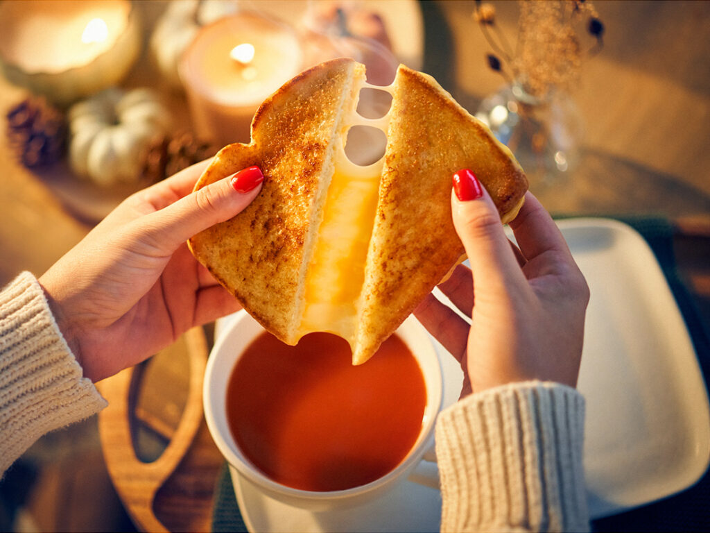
**I'm trying to tell which is farther from the camera, the candle holder at column 236, row 71 or the melted cheese. Reply in plain English.**
The candle holder lies farther out.

**Compute the norm of the vector from the white pumpkin at column 114, row 134 to the candle holder at column 236, row 71. Reply in plain English.**
My estimate is 8.9 centimeters.

**If I'm looking through this camera, how far away is the glass vase? Reply in plain English.**
The depth is 48.1 centimeters.

**Is it the spot at column 414, row 178 or the spot at column 308, row 32 that's farther from the camera? Reply in plain English.**
The spot at column 308, row 32 is further.

**Camera-to-white pumpkin at column 114, row 134 range? Reply in plain English.**
About 45.9 centimeters from the camera.

**How far off is the spot at column 302, row 295 from whoever took this picture? Reply in plain English.**
Maybe 34.4 centimeters.

**Tell me the distance between the glass vase at column 537, row 130 and the pine cone at column 175, row 155. Reply in plain English.**
About 24.2 centimeters, straight-line.

